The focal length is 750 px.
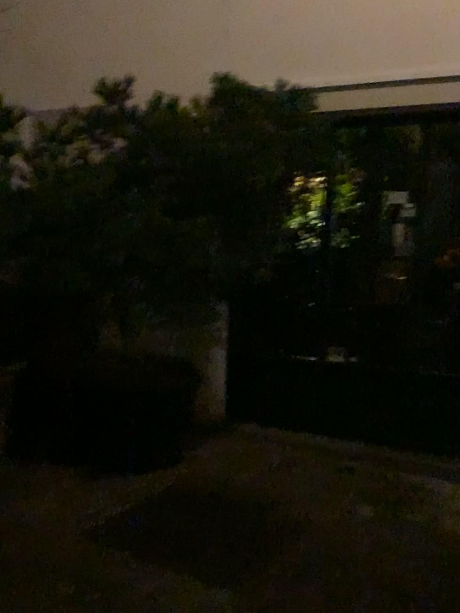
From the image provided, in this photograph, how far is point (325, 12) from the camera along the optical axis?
14.2ft

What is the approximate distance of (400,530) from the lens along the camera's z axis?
138 inches

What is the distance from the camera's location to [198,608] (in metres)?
2.73

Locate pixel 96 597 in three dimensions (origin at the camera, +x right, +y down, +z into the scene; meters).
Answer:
(-0.49, 1.08, 2.73)

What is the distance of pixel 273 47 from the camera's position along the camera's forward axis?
4.50m

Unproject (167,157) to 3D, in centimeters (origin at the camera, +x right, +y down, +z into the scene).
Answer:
(-30, -70, 354)

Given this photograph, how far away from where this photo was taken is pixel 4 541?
3.09 m

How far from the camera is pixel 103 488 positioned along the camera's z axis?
378cm

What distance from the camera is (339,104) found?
4336 millimetres

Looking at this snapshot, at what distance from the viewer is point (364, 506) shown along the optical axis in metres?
3.77

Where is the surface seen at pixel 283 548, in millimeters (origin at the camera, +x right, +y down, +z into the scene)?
(233, 1055, 3273)

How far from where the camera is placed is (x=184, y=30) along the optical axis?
4.73 meters
